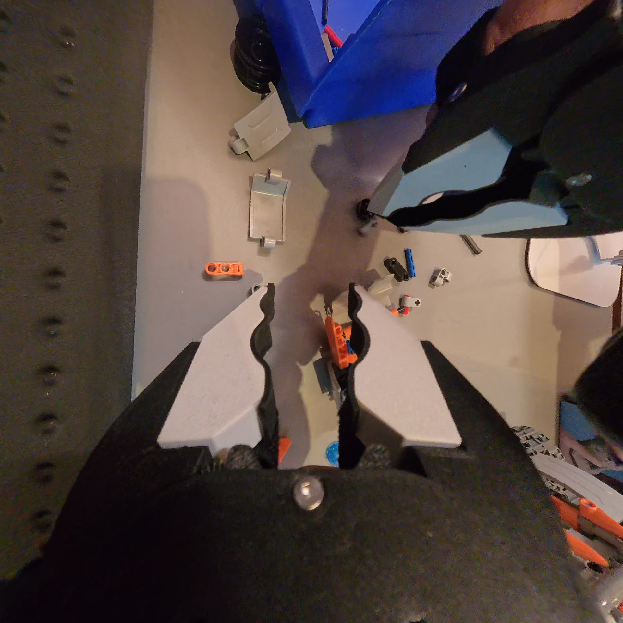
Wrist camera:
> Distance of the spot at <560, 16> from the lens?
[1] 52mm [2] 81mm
[2] 81mm
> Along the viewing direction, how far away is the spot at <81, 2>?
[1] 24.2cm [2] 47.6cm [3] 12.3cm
[3] 12.3cm
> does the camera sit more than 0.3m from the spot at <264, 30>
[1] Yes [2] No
[2] No
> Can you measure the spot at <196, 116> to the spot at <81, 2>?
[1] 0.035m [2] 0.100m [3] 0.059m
[3] 0.059m
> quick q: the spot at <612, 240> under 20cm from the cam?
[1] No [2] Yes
[1] No
